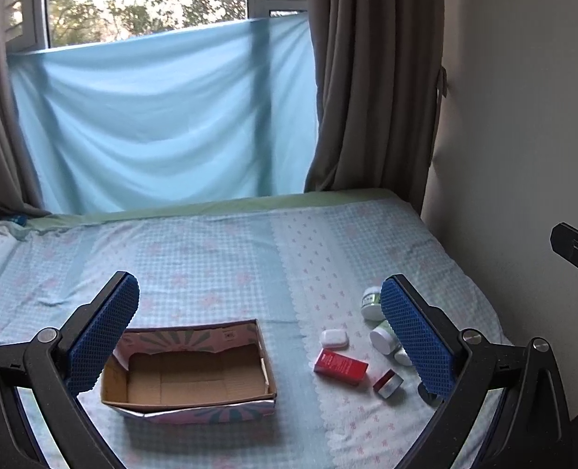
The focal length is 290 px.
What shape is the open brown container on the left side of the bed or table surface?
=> It is rectangular.
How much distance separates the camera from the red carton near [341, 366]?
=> approximately 21.0 inches
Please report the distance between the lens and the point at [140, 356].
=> approximately 21.4 inches
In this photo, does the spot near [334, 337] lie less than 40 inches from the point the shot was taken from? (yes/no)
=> yes
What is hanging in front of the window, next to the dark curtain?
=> A light blue cloth
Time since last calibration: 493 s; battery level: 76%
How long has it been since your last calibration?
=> 493 seconds
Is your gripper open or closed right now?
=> Wide open
